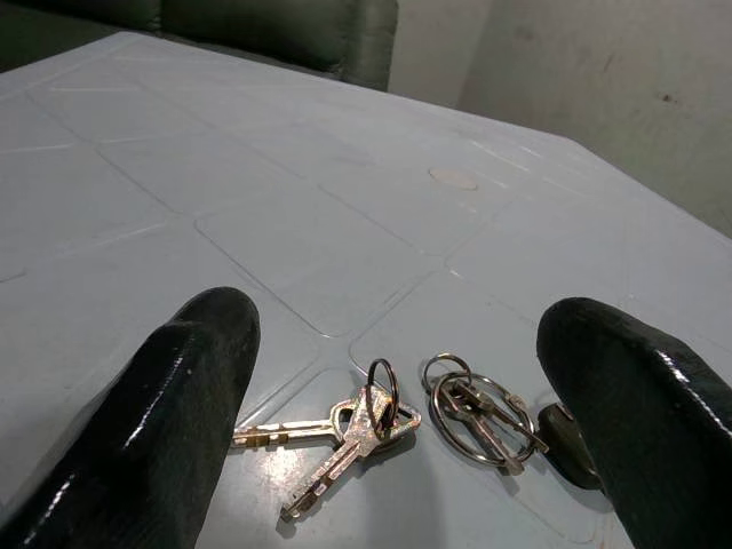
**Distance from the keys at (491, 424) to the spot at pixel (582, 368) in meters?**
0.09

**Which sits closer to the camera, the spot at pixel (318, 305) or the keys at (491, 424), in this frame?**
keys at (491, 424)

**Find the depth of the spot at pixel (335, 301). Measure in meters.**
0.22

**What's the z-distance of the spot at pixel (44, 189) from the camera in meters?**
0.23

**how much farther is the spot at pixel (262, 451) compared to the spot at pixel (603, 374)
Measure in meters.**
0.06

